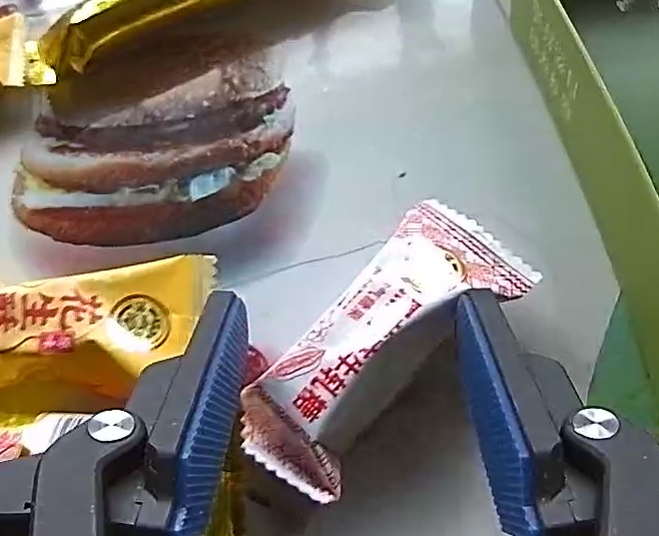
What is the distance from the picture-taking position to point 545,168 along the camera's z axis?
0.519 feet

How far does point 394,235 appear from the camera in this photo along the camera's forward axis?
5.54 inches

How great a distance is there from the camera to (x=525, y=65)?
0.175 metres

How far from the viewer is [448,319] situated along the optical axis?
0.128 m

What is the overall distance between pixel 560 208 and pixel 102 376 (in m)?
0.120

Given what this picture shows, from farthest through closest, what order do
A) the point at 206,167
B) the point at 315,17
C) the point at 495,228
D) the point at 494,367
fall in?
the point at 315,17 > the point at 206,167 > the point at 495,228 > the point at 494,367

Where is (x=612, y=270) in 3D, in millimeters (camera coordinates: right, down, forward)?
(70, 3, 142)

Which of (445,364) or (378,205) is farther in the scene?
(378,205)

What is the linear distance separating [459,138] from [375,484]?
95mm

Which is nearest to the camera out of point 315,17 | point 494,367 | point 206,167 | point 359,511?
point 494,367

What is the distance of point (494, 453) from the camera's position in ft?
0.298

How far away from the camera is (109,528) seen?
0.225 ft

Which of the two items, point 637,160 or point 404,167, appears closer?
point 637,160

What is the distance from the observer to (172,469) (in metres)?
0.079

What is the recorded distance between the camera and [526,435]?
0.264 feet

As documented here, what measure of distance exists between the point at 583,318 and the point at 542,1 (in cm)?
8.3

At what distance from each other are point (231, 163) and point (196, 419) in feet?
0.325

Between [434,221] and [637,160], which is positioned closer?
[637,160]

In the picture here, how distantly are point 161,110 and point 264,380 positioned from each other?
100 mm

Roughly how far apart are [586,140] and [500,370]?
0.248 ft

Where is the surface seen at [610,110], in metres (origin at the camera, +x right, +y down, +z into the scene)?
(0.062, -0.032, 0.121)

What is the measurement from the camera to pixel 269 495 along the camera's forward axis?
0.434 feet

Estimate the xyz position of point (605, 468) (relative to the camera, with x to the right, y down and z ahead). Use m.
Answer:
(0.036, 0.028, 0.073)
